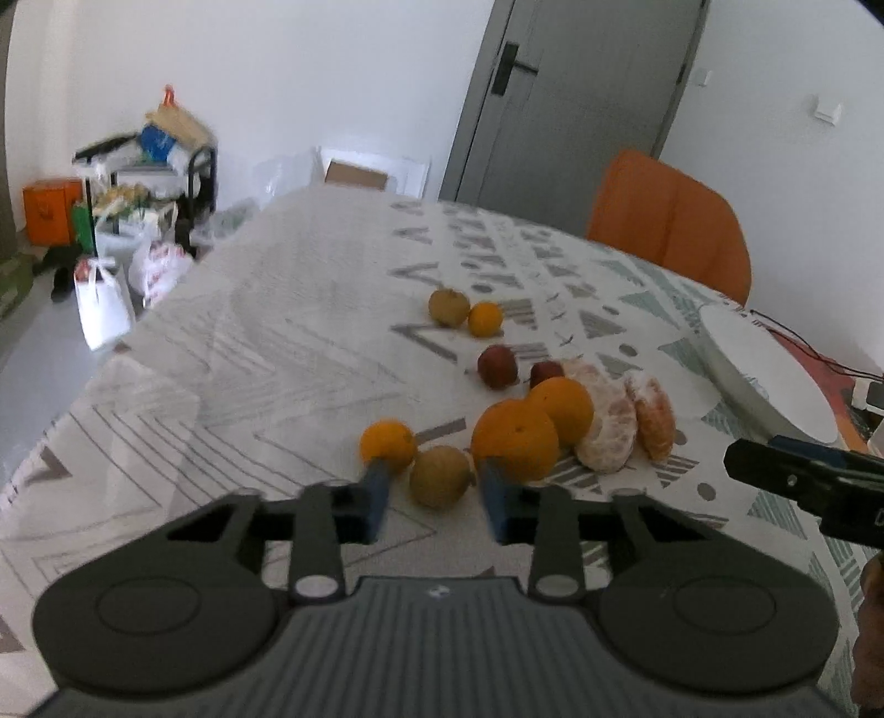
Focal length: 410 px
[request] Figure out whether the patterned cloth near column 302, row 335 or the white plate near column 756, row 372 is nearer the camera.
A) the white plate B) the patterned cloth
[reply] B
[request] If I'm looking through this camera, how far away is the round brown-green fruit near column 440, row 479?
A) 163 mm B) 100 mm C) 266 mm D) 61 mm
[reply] A
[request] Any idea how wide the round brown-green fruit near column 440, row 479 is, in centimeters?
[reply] 2.5 cm
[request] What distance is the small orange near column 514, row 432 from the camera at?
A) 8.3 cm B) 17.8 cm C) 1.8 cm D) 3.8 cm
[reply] B
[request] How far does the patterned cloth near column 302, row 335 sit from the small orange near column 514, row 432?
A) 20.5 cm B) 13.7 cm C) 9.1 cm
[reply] B
